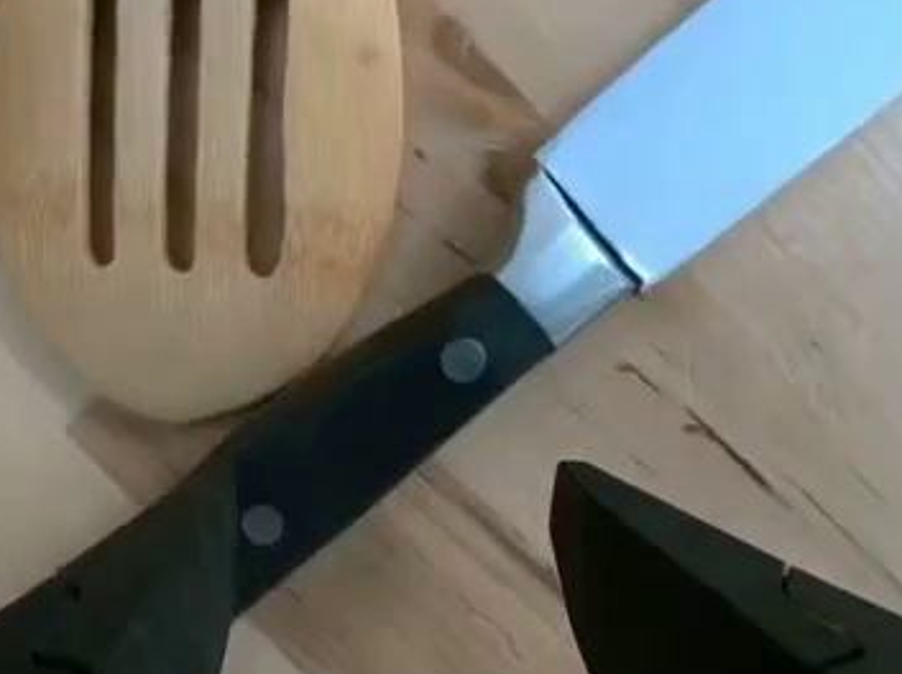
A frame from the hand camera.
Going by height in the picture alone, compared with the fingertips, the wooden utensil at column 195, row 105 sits higher.
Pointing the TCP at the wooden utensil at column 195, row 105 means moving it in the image up.
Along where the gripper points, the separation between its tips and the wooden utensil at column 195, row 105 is 39 mm.
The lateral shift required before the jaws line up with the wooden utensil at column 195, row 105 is 32 mm left.
